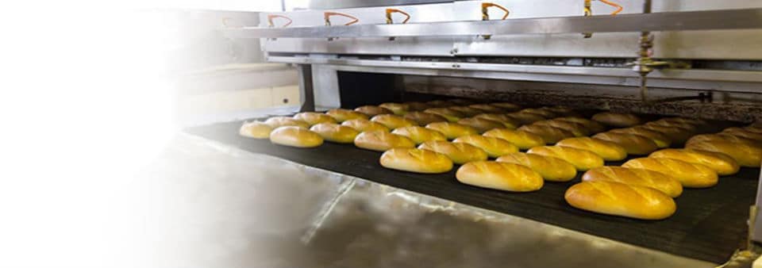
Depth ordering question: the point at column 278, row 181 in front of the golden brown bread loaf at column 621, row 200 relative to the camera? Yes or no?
No.

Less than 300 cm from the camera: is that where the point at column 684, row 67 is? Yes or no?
Yes.

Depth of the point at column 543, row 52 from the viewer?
194.9 cm.

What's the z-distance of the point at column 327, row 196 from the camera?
187.6 cm or so.

